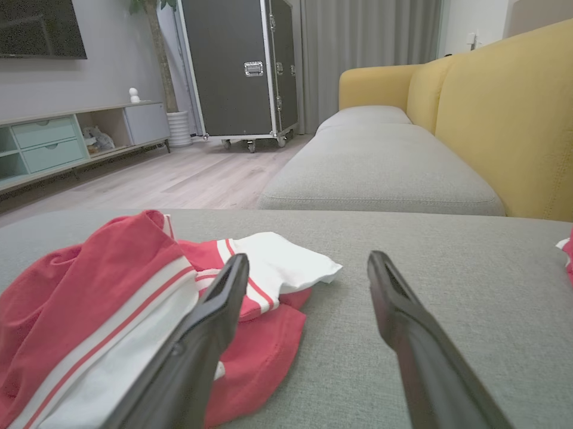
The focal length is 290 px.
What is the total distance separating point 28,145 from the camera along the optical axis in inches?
73.22

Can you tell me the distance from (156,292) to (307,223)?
250 millimetres

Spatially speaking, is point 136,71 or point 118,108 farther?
point 136,71

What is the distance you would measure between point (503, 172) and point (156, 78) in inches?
142.31

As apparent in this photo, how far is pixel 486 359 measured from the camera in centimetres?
19.1

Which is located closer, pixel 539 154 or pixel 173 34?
pixel 539 154

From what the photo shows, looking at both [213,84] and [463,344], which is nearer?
[463,344]

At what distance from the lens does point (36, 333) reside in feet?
0.618

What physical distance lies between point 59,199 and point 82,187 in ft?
0.730

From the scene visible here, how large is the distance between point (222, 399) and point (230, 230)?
261 mm

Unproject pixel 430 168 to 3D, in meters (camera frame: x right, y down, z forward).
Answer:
(0.346, -0.110, 0.699)

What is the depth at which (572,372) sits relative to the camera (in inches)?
6.87

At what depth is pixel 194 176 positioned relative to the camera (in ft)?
7.235

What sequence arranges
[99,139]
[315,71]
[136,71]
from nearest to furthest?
[99,139] → [136,71] → [315,71]

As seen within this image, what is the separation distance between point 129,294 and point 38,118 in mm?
2288

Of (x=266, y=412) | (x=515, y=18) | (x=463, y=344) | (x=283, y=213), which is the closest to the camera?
(x=266, y=412)

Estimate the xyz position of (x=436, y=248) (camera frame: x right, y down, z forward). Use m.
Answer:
(0.172, 0.039, 0.326)

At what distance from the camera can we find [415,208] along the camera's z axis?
59.8 cm

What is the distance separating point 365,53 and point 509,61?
2916 millimetres

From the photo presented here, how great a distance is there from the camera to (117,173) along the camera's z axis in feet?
8.123

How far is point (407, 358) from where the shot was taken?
0.227 ft

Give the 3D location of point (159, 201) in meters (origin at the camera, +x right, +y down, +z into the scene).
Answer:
(-0.729, -0.071, 1.749)

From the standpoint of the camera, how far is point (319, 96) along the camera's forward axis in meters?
3.537
